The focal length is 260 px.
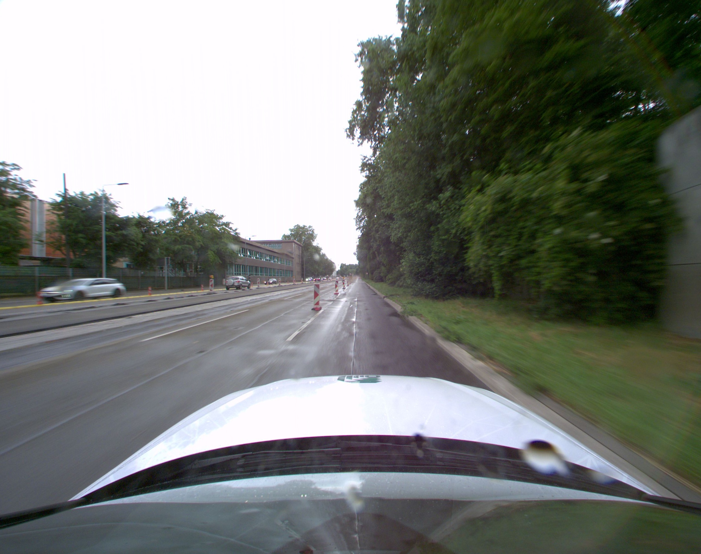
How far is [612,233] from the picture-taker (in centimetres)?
567

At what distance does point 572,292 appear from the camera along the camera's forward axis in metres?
6.30

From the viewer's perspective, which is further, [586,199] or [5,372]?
[586,199]

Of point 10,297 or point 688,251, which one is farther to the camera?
point 10,297

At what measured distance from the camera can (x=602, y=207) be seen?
6476 millimetres

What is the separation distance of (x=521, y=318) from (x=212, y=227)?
48.5 metres

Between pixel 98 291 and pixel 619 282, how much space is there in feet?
87.0

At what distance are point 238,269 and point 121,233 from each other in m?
31.6

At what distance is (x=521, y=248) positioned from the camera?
7.13m

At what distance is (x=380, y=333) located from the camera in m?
7.28

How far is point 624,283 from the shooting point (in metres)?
7.56

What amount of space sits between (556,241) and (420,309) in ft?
16.8

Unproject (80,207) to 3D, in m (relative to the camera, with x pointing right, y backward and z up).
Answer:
(-27.54, -26.28, 6.71)

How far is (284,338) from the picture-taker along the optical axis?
6.66 m

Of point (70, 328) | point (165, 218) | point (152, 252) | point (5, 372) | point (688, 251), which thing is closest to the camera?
point (5, 372)

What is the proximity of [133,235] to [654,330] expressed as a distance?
39.7 metres

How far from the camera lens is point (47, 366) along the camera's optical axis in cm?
465

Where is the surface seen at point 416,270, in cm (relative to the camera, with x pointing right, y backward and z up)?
(362, -1559, 29)

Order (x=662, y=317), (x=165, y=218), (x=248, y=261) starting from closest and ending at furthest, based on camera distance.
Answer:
(x=662, y=317) < (x=165, y=218) < (x=248, y=261)

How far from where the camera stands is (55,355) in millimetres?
5357

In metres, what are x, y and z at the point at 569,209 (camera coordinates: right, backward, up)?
(5.07, -6.22, 1.54)

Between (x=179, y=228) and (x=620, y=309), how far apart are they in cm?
4523

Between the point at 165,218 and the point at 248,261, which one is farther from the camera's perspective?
the point at 248,261
